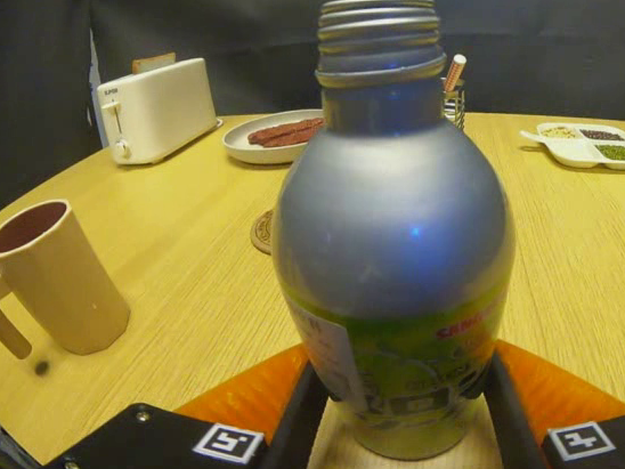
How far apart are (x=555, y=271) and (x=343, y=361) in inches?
7.98

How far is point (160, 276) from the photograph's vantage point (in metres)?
0.312

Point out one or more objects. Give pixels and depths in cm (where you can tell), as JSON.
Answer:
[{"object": "coaster", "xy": [261, 232], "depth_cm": 34.0}, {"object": "divided tray", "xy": [592, 145], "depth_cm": 35.4}, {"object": "toaster", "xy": [155, 108], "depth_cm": 56.4}, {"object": "plate", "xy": [243, 146]}, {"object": "cup", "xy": [55, 275]}, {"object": "small holder", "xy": [454, 95], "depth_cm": 37.2}]

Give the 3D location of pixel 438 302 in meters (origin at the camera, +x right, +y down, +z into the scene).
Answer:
(0.026, 0.017, 0.076)

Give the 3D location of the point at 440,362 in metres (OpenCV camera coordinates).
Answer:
(0.031, 0.039, 0.089)

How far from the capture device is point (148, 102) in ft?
1.785

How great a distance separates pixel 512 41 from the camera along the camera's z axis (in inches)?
21.68

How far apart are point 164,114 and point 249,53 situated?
35.6 centimetres

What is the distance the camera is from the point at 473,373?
102 mm

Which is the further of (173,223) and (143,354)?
(173,223)

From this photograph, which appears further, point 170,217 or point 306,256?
point 170,217

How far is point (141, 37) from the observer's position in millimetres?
895

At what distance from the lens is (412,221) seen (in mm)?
72

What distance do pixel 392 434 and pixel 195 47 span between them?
103.7 cm

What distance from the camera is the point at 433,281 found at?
0.073 meters

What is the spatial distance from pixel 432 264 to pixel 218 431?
0.076m

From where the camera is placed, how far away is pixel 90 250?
22.6cm

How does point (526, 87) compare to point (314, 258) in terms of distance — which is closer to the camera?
point (314, 258)
